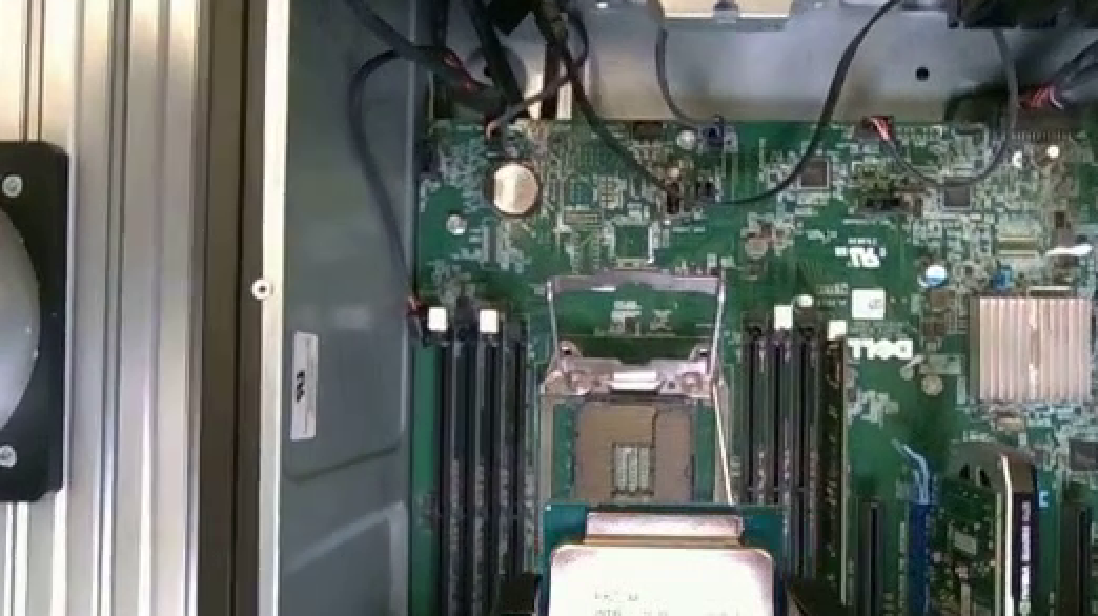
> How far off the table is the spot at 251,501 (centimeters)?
It's 17 centimetres up.
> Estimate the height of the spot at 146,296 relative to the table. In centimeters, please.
It's 0 centimetres up.
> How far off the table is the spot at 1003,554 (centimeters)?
It's 8 centimetres up.
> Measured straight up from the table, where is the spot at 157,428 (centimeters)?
It's 0 centimetres up.
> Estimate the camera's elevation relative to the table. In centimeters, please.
The camera is at 36 centimetres.
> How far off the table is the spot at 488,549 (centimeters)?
It's 2 centimetres up.
